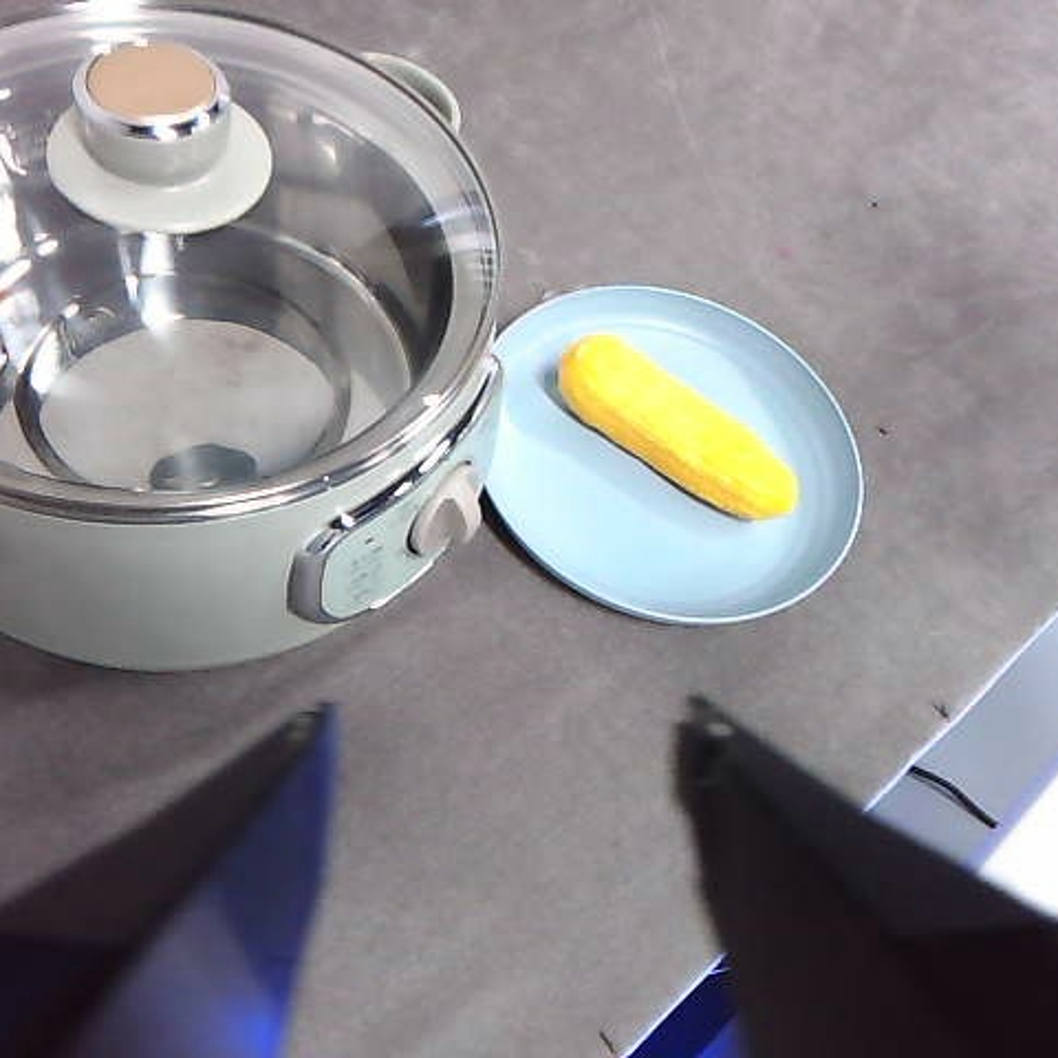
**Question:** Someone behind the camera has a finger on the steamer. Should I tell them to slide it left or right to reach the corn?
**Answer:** right

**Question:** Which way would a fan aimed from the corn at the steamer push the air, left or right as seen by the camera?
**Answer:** left

